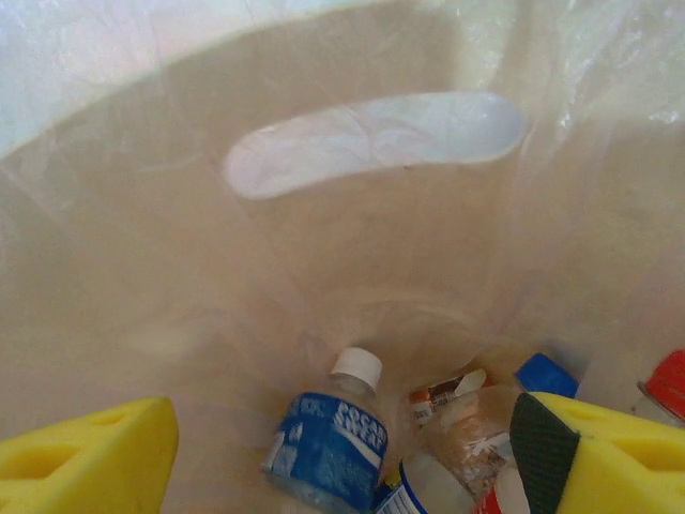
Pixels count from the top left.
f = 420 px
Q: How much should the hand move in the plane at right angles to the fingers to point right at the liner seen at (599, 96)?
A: right 6.1 cm, up 6.3 cm
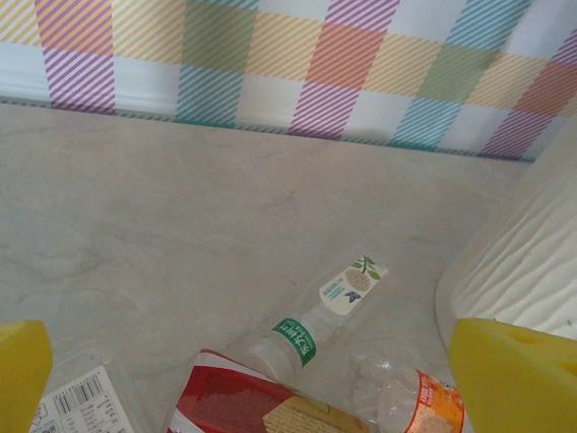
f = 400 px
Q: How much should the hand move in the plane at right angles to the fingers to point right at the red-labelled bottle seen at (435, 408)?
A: right 14.4 cm, down 20.9 cm
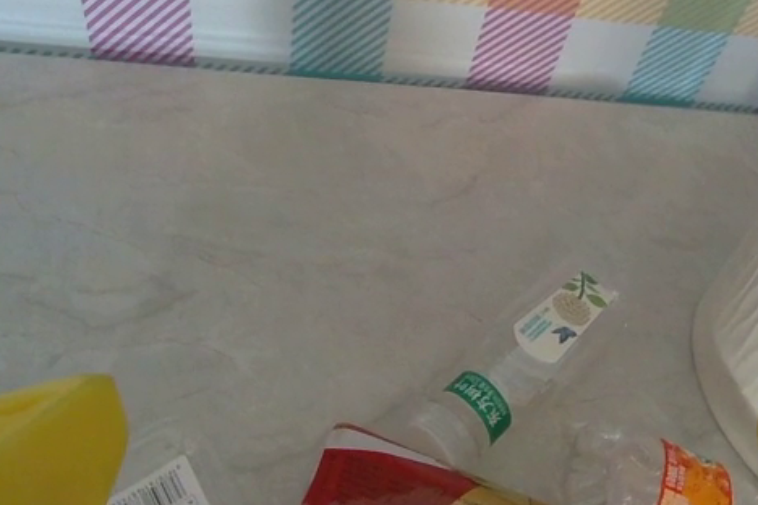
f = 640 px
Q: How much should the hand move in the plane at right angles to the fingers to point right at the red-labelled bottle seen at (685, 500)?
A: right 12.7 cm, down 22.2 cm
